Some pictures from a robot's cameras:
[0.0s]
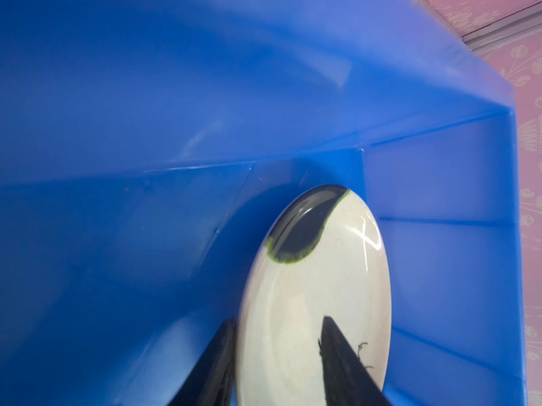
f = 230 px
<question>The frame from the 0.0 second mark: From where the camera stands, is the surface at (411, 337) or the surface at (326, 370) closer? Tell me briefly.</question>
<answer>Pretty sure it's the surface at (326, 370).</answer>
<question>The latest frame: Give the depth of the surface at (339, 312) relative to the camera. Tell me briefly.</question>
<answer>Roughly 15.5 cm.</answer>
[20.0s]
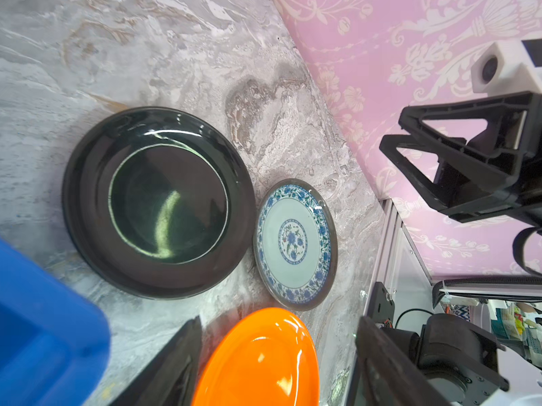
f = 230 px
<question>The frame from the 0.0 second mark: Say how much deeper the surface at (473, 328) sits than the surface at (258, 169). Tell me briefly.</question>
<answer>The surface at (473, 328) sits 2.6 cm further back.</answer>
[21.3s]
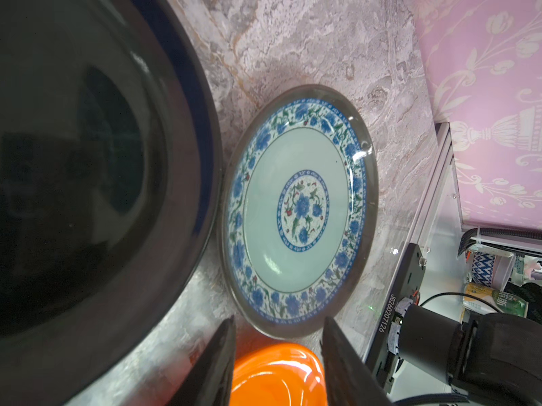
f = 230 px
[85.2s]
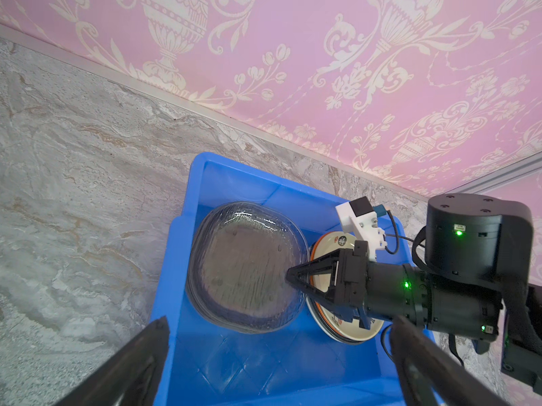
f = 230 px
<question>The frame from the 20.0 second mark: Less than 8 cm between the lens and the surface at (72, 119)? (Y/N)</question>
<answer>N.</answer>
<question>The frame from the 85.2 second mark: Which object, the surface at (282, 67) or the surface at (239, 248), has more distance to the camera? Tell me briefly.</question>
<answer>The surface at (282, 67) sits farther back.</answer>
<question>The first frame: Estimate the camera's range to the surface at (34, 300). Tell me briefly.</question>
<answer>It's roughly 7.7 cm from the lens.</answer>
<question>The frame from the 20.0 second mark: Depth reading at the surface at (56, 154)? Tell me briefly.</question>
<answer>It's about 16.2 cm away.</answer>
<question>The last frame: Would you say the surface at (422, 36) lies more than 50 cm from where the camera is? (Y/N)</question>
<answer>N.</answer>
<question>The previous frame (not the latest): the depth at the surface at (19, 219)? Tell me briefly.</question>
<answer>7.5 cm from the camera.</answer>
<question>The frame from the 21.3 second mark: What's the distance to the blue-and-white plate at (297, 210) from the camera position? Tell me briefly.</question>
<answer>It's about 15.7 cm away.</answer>
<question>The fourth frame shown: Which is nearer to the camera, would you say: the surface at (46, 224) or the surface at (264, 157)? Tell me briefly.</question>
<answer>The nearer one is the surface at (46, 224).</answer>
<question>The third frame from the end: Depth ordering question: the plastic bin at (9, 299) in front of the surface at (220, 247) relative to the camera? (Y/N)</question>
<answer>Y.</answer>
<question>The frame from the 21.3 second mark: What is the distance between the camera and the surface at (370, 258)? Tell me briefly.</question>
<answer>Close to 24.1 cm.</answer>
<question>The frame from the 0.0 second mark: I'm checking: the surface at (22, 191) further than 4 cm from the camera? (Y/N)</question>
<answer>Y.</answer>
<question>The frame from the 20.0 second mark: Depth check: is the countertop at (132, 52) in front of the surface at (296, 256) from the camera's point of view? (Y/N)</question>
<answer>Y.</answer>
